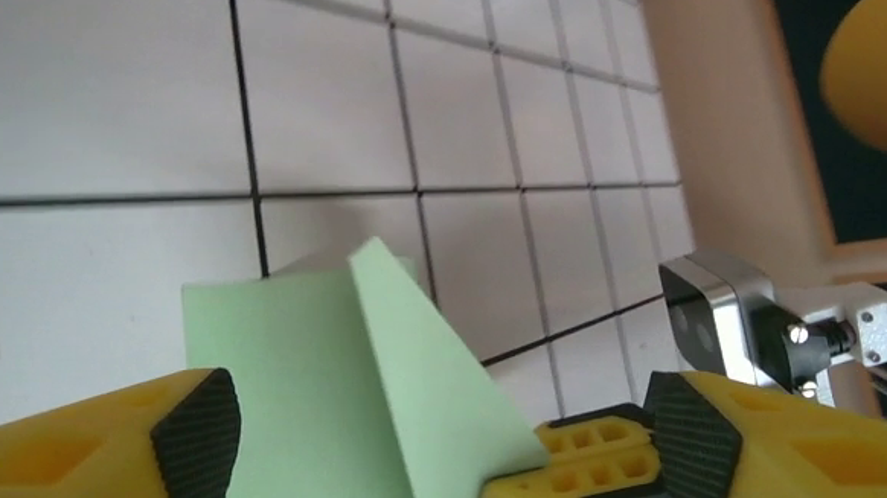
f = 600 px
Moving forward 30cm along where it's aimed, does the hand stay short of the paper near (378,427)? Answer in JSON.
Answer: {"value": false}
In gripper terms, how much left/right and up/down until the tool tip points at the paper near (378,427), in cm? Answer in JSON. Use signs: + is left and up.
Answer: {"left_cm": 3, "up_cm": -15}
